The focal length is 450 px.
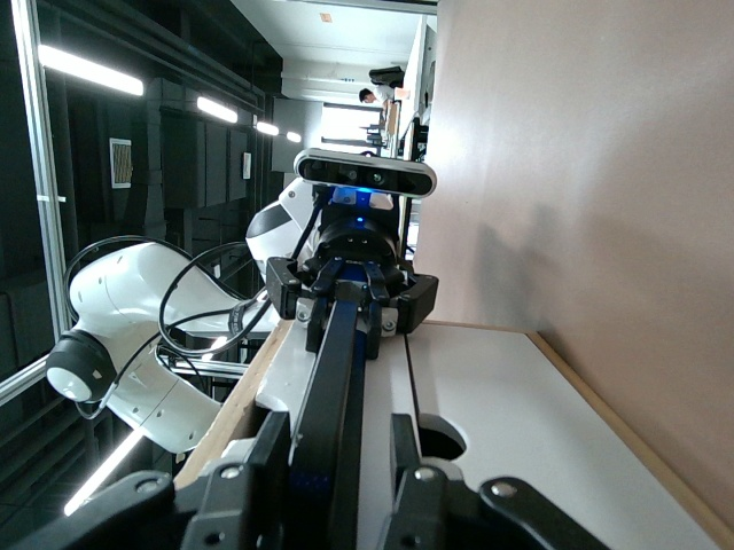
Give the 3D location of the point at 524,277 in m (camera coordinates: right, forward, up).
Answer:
(0.141, 0.404, -0.001)

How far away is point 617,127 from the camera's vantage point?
0.267 meters

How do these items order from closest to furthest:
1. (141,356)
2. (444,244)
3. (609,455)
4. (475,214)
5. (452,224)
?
1. (609,455)
2. (475,214)
3. (141,356)
4. (452,224)
5. (444,244)

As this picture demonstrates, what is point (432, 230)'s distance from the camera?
1.011m

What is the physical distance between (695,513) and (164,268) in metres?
0.546

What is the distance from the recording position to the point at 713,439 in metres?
0.176

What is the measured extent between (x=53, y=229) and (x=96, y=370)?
3.685 ft

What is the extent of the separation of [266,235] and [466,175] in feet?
1.216

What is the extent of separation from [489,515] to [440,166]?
92.4 centimetres

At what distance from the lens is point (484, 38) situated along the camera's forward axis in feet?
2.139

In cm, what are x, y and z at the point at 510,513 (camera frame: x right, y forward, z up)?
(3.2, 10.0, -5.4)

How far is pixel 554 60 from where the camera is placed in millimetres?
375

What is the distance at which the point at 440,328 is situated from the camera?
1.106 ft

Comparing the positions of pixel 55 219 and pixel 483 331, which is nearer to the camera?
pixel 483 331

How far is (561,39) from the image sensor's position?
36.2cm

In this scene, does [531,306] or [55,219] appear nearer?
[531,306]

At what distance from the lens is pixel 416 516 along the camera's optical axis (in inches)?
3.74

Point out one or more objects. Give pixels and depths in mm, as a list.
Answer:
- handle (330, 379): 178 mm
